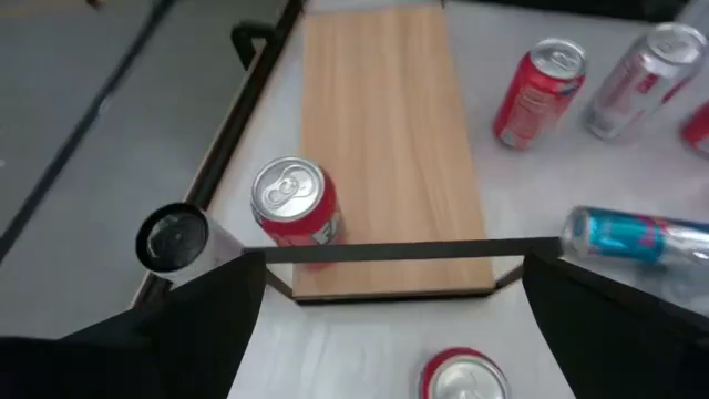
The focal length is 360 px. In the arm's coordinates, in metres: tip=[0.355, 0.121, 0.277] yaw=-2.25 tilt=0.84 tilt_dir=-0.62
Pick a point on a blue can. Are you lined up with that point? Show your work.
Blue can: at (654, 239)
Spot straight below the gripper: (388, 354)
Gap right in the image ≈ 0.261 m
Gap up in the image ≈ 0.094 m
Image right, in the arm's axes = (cos(yaw), sin(yaw)) = (cos(-2.25), sin(-2.25)) = (-0.628, -0.778)
Image up, in the arm's axes = (-sin(yaw), cos(yaw)) = (0.778, -0.628)
Move = gap right × image right + gap up × image up = 0.261 × (-0.628, -0.778) + 0.094 × (0.778, -0.628) = (-0.091, -0.262) m
New position = tip + move = (0.355, 0.121) + (-0.091, -0.262) = (0.264, -0.141) m
Distance to move = √((-0.091)² + (-0.262)²) = 0.277 m
Lined up (within 0.02 m)? 0.277 ≥ 0.02, so no
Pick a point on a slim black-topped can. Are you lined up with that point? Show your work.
Slim black-topped can: at (185, 245)
Spot straight below the gripper: (388, 354)
Gap right in the image ≈ -0.144 m
Gap up in the image ≈ 0.060 m
Image right, in the arm's axes = (cos(yaw), sin(yaw)) = (cos(-2.25), sin(-2.25)) = (-0.628, -0.778)
Image up, in the arm's axes = (-sin(yaw), cos(yaw)) = (0.778, -0.628)
Move = gap right × image right + gap up × image up = -0.144 × (-0.628, -0.778) + 0.060 × (0.778, -0.628) = (0.137, 0.074) m
New position = tip + move = (0.355, 0.121) + (0.137, 0.074) = (0.492, 0.195) m
Distance to move = √(0.137² + 0.074²) = 0.156 m
Lined up (within 0.02 m)? 0.156 ≥ 0.02, so no
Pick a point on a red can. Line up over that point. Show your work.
Red can: at (550, 75)
Spot straight below the gripper: (388, 354)
Gap right in the image ≈ 0.166 m
Gap up in the image ≈ 0.234 m
Image right, in the arm's axes = (cos(yaw), sin(yaw)) = (cos(-2.25), sin(-2.25)) = (-0.628, -0.778)
Image up, in the arm's axes = (-sin(yaw), cos(yaw)) = (0.778, -0.628)
Move = gap right × image right + gap up × image up = 0.166 × (-0.628, -0.778) + 0.234 × (0.778, -0.628) = (0.078, -0.276) m
New position = tip + move = (0.355, 0.121) + (0.078, -0.276) = (0.433, -0.155) m
Distance to move = √(0.078² + (-0.276)²) = 0.287 m
Lined up before moving (within 0.02 m)? 0.287 ≥ 0.02, so no
